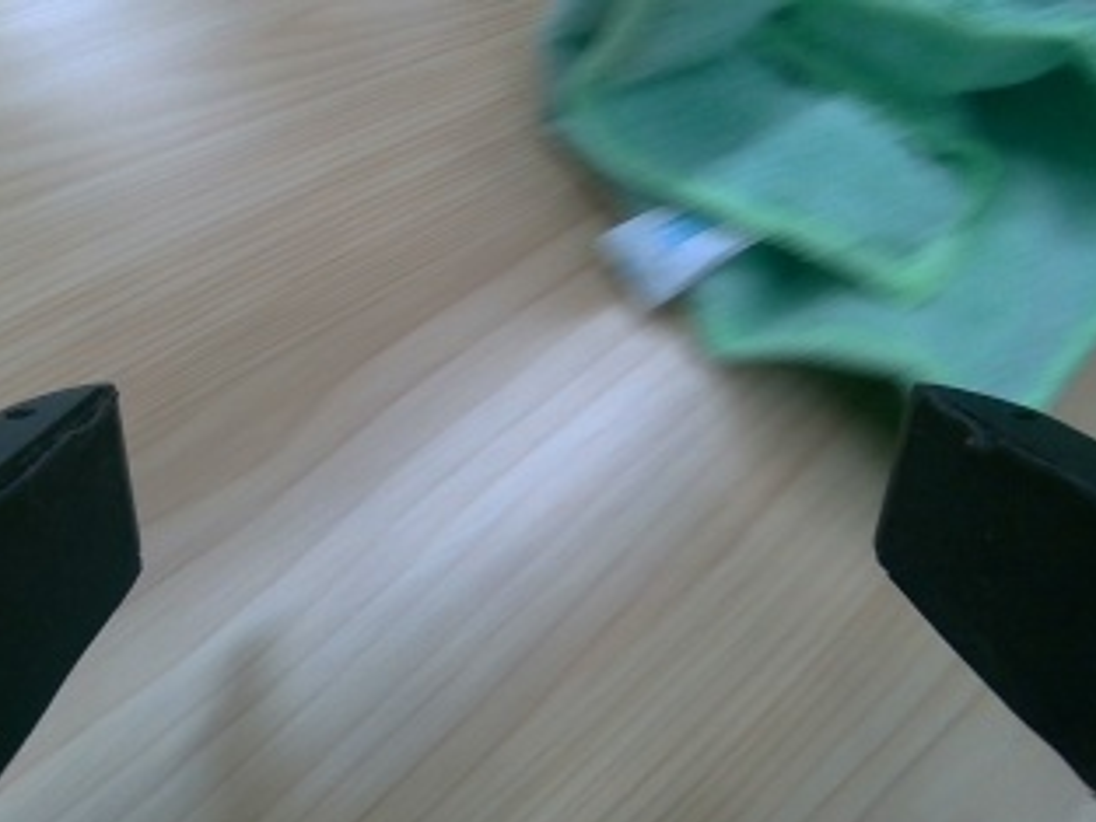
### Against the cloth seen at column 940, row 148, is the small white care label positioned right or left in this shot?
Left.

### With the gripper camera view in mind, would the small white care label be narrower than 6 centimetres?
Yes.

